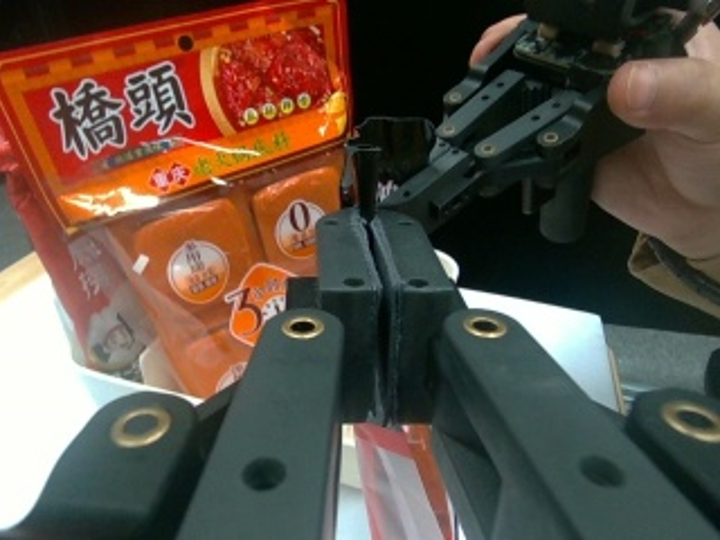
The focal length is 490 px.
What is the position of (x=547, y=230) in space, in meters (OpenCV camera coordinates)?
(0.104, -0.022, 0.278)

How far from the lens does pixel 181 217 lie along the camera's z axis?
261 mm

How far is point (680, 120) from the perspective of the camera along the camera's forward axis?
7.10 inches

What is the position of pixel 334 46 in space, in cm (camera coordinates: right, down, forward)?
(-1.6, -13.2, 28.7)

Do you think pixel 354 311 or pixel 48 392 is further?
pixel 48 392

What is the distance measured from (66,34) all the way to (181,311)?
1165 millimetres

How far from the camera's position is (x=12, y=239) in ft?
5.893

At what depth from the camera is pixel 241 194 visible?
277 mm

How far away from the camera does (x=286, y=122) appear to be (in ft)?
0.934

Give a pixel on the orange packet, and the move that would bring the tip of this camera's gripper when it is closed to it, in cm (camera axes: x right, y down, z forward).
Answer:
(183, 169), offset (-9.4, -5.0, 15.1)

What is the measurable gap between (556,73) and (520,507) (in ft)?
0.624

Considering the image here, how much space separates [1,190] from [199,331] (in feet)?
8.139

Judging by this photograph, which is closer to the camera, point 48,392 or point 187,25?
point 187,25

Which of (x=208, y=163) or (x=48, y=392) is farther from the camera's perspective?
(x=48, y=392)

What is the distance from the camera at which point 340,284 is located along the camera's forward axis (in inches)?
3.42

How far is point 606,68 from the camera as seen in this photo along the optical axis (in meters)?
0.190

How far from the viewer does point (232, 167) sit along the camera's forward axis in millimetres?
271

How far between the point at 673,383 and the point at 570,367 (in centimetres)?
125.0
